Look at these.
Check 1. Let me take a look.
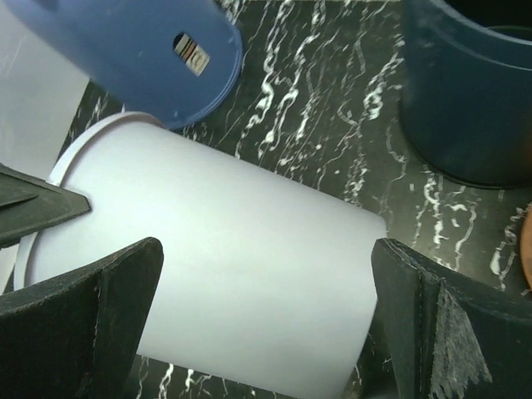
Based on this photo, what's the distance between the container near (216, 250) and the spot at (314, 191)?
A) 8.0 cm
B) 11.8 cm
B) 11.8 cm
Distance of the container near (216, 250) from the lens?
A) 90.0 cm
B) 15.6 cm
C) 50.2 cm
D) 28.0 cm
D) 28.0 cm
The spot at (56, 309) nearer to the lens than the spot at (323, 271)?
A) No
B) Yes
B) Yes
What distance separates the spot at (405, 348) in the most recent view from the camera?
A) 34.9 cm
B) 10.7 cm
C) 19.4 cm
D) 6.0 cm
B) 10.7 cm
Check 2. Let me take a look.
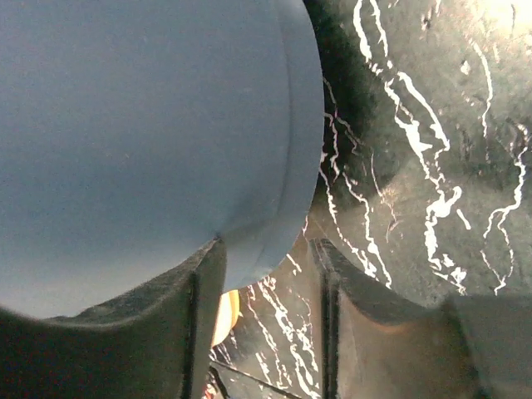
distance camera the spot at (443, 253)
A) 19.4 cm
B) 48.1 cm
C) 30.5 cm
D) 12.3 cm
A) 19.4 cm
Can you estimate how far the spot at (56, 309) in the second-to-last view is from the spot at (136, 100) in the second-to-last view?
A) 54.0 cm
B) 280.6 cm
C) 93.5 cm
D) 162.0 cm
A) 54.0 cm
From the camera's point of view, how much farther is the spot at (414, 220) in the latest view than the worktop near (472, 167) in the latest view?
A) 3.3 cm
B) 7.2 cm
A) 3.3 cm
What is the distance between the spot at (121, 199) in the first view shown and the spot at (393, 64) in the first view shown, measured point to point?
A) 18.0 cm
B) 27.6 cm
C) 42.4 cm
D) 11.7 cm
C) 42.4 cm
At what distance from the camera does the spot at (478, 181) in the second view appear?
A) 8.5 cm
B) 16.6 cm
B) 16.6 cm
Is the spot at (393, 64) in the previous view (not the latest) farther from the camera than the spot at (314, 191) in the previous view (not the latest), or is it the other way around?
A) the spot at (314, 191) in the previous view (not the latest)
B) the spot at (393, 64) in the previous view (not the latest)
B) the spot at (393, 64) in the previous view (not the latest)
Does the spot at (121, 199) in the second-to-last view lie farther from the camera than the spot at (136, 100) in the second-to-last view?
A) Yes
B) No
B) No
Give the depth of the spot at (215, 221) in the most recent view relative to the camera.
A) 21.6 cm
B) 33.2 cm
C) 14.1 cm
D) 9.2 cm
C) 14.1 cm
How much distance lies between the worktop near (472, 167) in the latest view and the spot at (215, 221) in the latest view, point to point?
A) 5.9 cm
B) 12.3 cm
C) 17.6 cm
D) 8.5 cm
B) 12.3 cm
